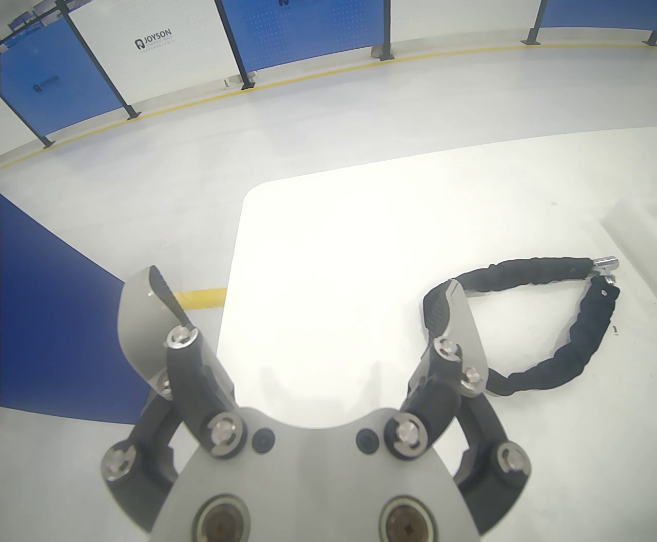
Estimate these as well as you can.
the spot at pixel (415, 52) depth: 2.347 meters
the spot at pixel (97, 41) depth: 2.081 meters
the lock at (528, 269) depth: 0.292 meters
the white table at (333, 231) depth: 0.406 meters
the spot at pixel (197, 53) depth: 2.285 meters
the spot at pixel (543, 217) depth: 0.355 meters
